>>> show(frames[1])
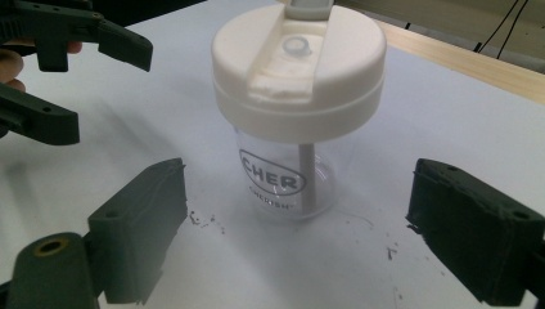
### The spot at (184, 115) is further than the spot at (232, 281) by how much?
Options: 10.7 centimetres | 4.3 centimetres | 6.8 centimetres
10.7 centimetres

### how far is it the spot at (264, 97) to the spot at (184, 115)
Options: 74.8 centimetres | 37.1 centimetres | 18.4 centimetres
18.4 centimetres

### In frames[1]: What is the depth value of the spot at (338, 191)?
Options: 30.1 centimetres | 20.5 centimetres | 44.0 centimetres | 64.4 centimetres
20.5 centimetres

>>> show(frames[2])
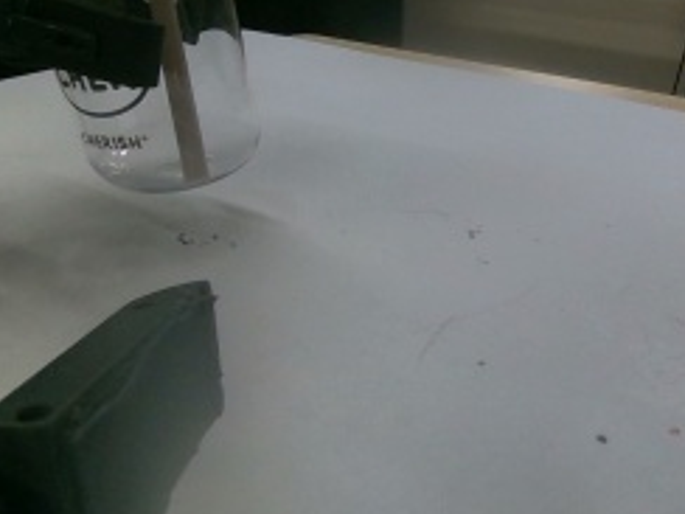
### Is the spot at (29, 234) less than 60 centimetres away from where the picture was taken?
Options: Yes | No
Yes

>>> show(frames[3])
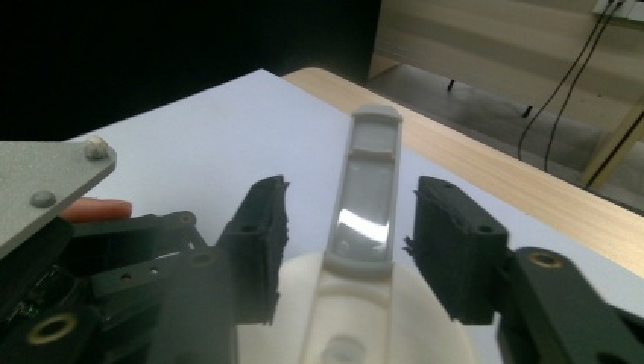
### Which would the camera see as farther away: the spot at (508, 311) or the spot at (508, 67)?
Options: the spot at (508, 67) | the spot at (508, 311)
the spot at (508, 67)

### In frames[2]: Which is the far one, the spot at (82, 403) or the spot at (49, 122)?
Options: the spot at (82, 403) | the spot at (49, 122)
the spot at (49, 122)

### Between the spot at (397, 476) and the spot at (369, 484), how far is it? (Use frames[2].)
0.8 centimetres

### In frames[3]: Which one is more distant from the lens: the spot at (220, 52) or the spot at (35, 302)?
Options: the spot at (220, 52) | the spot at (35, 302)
the spot at (220, 52)

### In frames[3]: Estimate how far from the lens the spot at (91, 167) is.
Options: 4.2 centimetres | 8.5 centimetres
8.5 centimetres

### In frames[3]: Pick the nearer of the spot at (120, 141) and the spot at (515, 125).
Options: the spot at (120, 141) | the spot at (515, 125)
the spot at (120, 141)

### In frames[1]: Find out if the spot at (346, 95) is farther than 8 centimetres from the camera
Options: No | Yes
Yes

